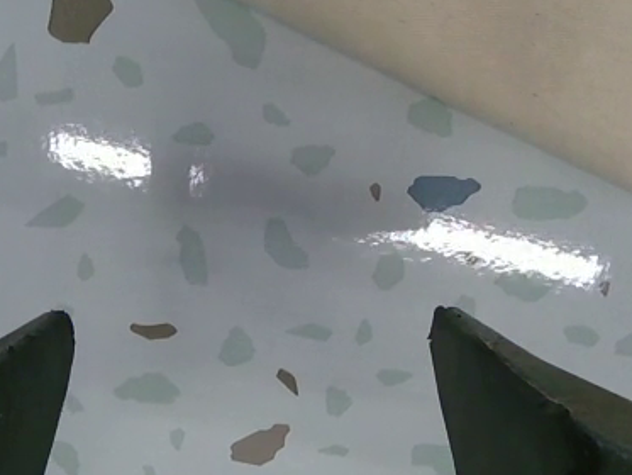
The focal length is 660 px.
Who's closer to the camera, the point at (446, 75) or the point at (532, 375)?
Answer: point at (532, 375)
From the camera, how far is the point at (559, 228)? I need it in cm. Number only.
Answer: 19.3
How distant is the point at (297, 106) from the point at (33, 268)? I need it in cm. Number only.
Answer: 9.4
